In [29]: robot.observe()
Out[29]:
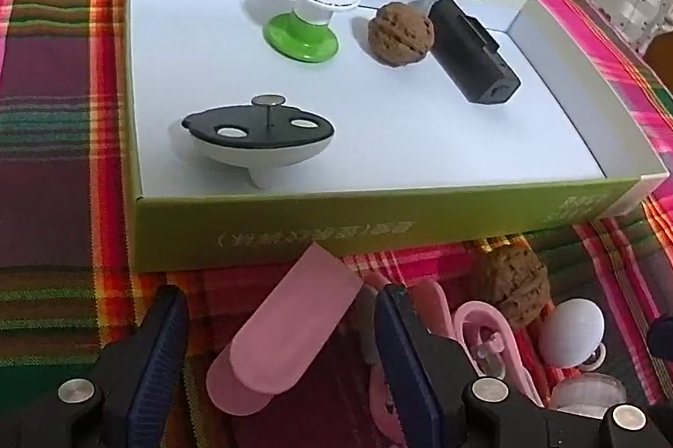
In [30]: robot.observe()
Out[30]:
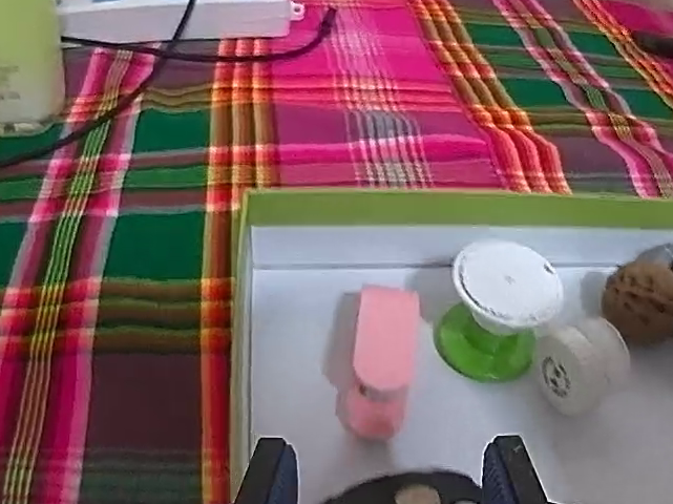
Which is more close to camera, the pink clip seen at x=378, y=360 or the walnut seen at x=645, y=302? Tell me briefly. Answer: The pink clip is in front.
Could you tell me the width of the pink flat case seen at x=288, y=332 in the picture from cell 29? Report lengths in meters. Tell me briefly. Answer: Something like 0.017 metres.
